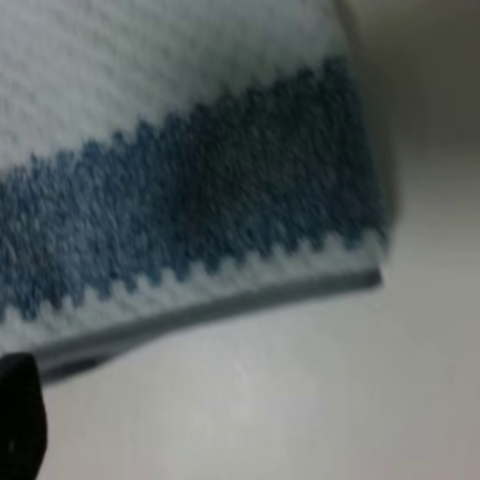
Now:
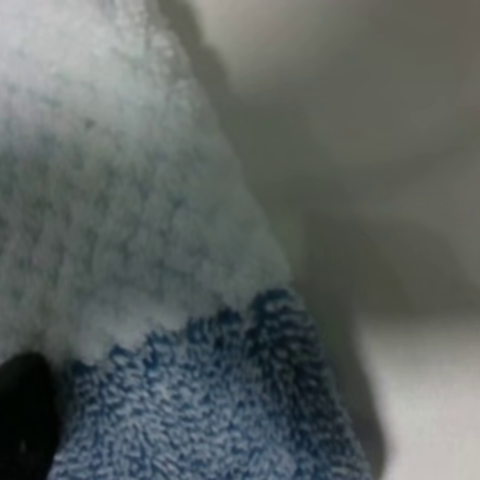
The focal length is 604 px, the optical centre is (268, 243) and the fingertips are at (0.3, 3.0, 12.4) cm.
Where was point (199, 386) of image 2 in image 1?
[279, 129]
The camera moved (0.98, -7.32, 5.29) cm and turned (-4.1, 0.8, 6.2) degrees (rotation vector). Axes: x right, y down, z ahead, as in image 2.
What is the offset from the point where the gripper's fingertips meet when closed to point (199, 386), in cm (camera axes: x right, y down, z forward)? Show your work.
Same point in image 1: (279, 129)
Lens distortion: small
Without the rotation = (279, 129) rotated by (4.1, -0.8, -6.2) degrees = (256, 84)
Parallax in y = 84 − 386 = -302 px
Pixels from centre = 84 − 243 = -159 px
Depth = (focal length × move down − pixels from centre × move ahead) ÷ parallax = (604 × (-7.32) − (-159) × 5.29) ÷ (-302) = (-4421.28 − (-841.11)) ÷ (-302) = -3580.17 ÷ (-302) = 11.9 cm
Right of the camera = (x − centre x) × depth ÷ focal length = (199 − 268) × 11.9 ÷ 604 = -1.4 cm
Down from the camera = (y − centre y) × depth ÷ focal length = (386 − 243) × 11.9 ÷ 604 = 2.8 cm
Offset = (right, down, depth) − fingertips = (-1.4, 2.8, 11.9) − (0.3, 3.0, 12.4) = (-1.7, -0.2, -0.5) cm
Would closing now pinch that exact spot? yes
